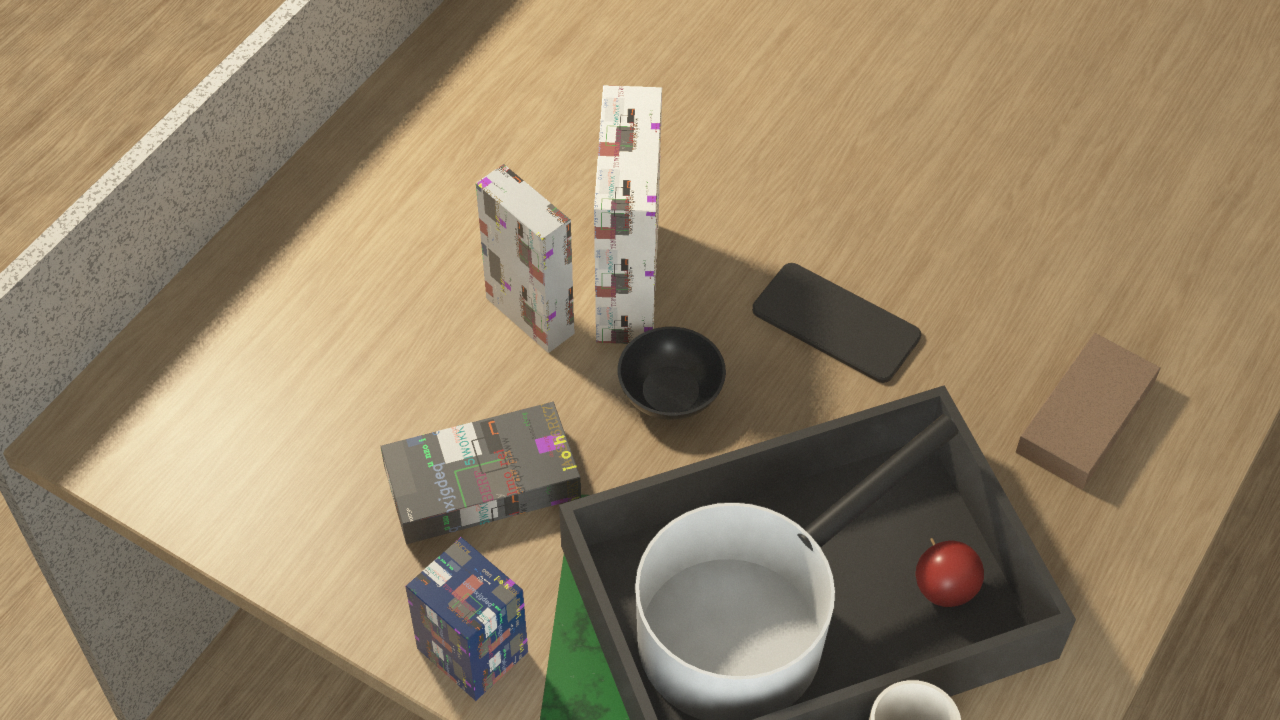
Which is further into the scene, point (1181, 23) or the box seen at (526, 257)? Point (1181, 23), by depth.
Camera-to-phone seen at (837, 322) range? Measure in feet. Roughly 6.2 feet from the viewpoint.
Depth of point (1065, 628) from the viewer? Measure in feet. It's roughly 5.3 feet from the lens.
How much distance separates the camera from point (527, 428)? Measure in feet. 5.8 feet.
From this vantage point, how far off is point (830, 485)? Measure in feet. About 5.8 feet.
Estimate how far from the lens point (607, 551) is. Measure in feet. 5.7 feet.
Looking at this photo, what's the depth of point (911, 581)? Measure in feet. Depth: 5.6 feet.
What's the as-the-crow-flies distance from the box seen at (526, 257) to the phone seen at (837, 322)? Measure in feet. 1.1 feet or so.
